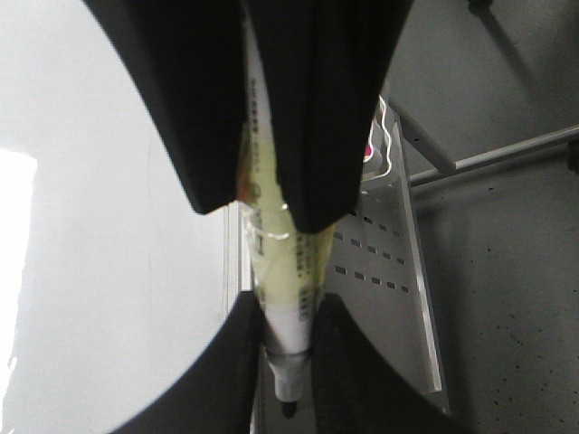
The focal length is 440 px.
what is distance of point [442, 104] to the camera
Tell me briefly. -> Roughly 1209 mm from the viewpoint.
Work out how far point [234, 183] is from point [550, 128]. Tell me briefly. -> 1117 mm
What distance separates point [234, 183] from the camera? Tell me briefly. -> Approximately 111 mm.
